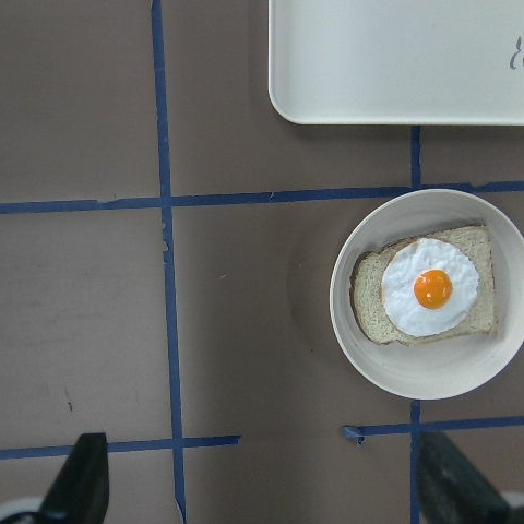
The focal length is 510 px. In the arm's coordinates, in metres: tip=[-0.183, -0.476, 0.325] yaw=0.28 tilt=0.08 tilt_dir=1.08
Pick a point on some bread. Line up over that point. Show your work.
Bread: at (471, 239)
Going straight down, the gripper lands at: (215, 304)
Offset right in the image ≈ 0.241 m
Offset up in the image ≈ 0.058 m
Image right, in the arm's axes = (cos(yaw), sin(yaw)) = (cos(0.28), sin(0.28)) = (0.961, 0.276)
Image up, in the arm's axes = (-sin(yaw), cos(yaw)) = (-0.276, 0.961)
Move = offset right × image right + offset up × image up = 0.241 × (0.961, 0.276) + 0.058 × (-0.276, 0.961) = (0.216, 0.122) m
New position = tip + move = (-0.183, -0.476) + (0.216, 0.122) = (0.033, -0.354) m
Distance to move = √(0.216² + 0.122²) = 0.248 m
Lined up to begin with (within 0.02 m)? 0.248 ≥ 0.02, so no
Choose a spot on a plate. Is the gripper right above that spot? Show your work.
Plate: at (444, 368)
Going straight down, the gripper lands at: (215, 304)
Offset right in the image ≈ 0.225 m
Offset up in the image ≈ -0.069 m
Image right, in the arm's axes = (cos(yaw), sin(yaw)) = (cos(0.28), sin(0.28)) = (0.961, 0.276)
Image up, in the arm's axes = (-sin(yaw), cos(yaw)) = (-0.276, 0.961)
Move = offset right × image right + offset up × image up = 0.225 × (0.961, 0.276) + (-0.069) × (-0.276, 0.961) = (0.235, -0.004) m
New position = tip + move = (-0.183, -0.476) + (0.235, -0.004) = (0.052, -0.480) m
Distance to move = √(0.235² + (-0.004)²) = 0.235 m
Lined up (within 0.02 m)? 0.235 ≥ 0.02, so no
